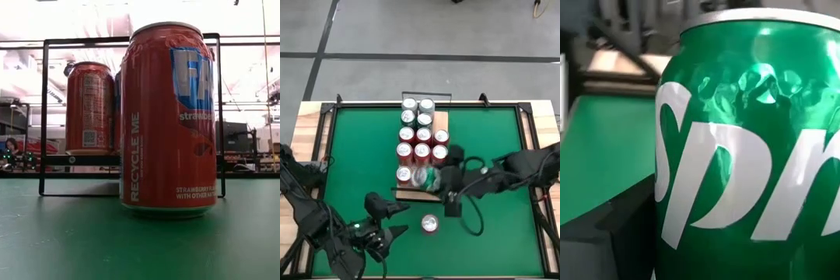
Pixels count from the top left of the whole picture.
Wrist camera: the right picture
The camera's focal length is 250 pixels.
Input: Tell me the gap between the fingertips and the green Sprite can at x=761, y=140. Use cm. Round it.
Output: 6
